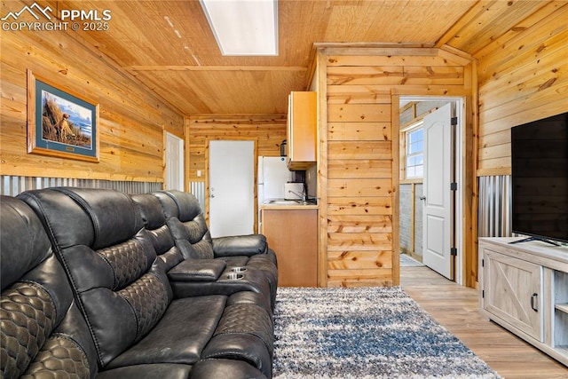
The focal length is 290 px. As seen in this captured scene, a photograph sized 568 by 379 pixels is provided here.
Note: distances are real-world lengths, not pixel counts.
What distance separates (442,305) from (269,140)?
4.36 metres

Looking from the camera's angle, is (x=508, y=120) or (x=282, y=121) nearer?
(x=508, y=120)

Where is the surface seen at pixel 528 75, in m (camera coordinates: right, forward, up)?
(2.16, 2.58, 1.01)

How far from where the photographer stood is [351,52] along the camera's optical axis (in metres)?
3.19

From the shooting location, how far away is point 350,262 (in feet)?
10.6

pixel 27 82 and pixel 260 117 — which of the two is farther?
pixel 260 117

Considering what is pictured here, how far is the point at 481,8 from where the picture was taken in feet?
8.04

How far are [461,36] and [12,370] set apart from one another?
3.84 metres

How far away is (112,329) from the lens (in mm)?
1113

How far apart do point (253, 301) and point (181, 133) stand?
5.02 metres

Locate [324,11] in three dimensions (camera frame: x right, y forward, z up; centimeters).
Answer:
(35, 251, 153)

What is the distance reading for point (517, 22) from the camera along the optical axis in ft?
8.51

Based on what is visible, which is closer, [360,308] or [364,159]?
[360,308]

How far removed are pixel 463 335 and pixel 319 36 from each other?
2923 millimetres

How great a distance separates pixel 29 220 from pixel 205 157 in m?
5.23

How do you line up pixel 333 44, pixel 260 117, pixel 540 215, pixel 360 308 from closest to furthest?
pixel 540 215 → pixel 360 308 → pixel 333 44 → pixel 260 117

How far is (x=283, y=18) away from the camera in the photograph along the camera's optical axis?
2.60 m

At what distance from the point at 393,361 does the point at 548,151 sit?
5.84 feet

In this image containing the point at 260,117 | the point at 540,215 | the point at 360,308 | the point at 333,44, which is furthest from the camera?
the point at 260,117

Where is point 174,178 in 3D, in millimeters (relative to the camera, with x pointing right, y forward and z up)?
(-2116, 5637, 206)

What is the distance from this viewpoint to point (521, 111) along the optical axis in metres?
2.65

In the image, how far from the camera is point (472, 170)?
3.25m

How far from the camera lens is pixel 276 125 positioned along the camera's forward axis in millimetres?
6117
